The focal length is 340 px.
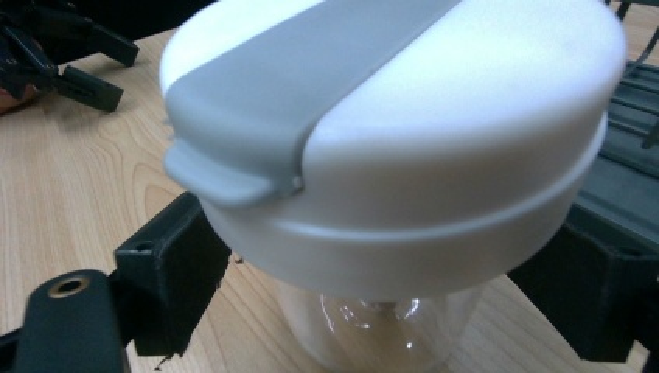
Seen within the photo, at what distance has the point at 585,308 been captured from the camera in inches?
2.61

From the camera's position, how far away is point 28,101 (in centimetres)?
31.0

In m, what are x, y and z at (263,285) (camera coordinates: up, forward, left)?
(-0.045, 0.154, 0.030)

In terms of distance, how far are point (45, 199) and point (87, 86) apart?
0.099m

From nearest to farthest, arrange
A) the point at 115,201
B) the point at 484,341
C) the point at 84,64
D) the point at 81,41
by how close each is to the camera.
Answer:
the point at 484,341 → the point at 115,201 → the point at 81,41 → the point at 84,64

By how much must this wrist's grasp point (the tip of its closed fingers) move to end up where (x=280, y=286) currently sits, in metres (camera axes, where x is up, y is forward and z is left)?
(-0.038, 0.037, 0.030)

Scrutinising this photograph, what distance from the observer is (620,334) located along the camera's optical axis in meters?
0.064

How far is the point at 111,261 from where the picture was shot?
0.563ft

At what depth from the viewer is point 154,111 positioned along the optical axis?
0.906 feet

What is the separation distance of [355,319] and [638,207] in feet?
0.432

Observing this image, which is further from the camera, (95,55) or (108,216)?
(95,55)

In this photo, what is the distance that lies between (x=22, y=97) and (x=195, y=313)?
0.334m

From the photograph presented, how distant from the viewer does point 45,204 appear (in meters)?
0.208

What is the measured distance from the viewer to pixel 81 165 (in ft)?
0.764

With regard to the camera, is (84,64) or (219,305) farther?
(84,64)

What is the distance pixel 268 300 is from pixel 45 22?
31.5 cm

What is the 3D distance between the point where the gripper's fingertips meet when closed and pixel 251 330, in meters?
0.072

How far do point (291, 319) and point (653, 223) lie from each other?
15.6cm

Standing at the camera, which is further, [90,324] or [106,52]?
[106,52]

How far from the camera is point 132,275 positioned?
0.064 metres

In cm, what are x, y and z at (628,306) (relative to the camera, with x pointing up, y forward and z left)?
(-2.2, 6.2, -5.6)

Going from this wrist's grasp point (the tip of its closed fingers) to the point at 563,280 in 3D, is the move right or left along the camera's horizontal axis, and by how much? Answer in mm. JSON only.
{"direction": "right", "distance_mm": 41}

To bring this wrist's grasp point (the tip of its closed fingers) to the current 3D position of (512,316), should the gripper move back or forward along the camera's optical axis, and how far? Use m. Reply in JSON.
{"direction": "forward", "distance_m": 0.021}

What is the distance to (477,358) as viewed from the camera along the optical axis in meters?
0.124

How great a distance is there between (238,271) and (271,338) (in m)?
0.037

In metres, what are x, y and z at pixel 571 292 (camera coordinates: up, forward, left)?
(-0.022, 0.069, -0.050)

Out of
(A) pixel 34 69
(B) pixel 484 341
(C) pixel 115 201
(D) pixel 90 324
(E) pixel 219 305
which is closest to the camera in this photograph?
(D) pixel 90 324
